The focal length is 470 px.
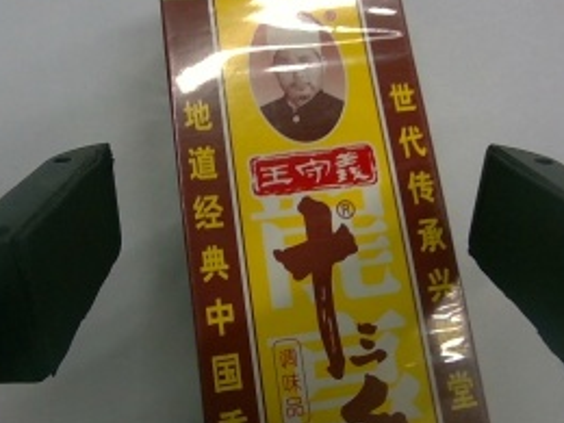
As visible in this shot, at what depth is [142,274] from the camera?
0.12m

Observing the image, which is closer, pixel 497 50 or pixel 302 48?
pixel 302 48

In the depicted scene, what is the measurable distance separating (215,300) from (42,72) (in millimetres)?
80

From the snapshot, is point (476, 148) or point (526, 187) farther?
point (476, 148)

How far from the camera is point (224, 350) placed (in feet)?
0.31

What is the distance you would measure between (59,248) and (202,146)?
3.8 cm

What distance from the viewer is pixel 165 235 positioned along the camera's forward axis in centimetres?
12.0

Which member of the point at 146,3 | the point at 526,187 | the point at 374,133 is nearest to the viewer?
the point at 526,187

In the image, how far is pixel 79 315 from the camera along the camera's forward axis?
0.08 metres

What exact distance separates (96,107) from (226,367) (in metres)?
0.08

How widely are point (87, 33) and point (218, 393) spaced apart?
100mm

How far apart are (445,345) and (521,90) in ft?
0.28

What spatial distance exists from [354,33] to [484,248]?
0.06 metres

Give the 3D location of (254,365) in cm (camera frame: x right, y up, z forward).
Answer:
(-0.6, -3.1, 9.6)

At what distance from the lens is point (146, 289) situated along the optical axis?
118 millimetres

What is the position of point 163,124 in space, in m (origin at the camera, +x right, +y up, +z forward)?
(-0.032, 0.023, 0.125)

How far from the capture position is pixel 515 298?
0.308ft

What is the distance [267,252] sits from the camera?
0.10 metres

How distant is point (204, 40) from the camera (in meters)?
0.11

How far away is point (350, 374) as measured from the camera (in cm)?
9.8

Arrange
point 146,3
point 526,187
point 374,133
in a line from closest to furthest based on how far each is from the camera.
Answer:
1. point 526,187
2. point 374,133
3. point 146,3

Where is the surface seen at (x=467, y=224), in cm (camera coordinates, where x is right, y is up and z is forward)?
(5.1, -0.4, 13.2)

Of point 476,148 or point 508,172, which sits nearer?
point 508,172
